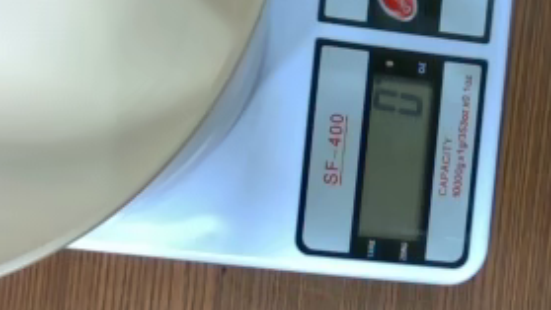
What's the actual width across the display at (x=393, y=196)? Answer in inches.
0.8
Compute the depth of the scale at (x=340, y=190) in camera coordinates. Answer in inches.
8.0
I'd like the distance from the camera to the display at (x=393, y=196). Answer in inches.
8.0
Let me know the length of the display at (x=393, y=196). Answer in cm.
5.2
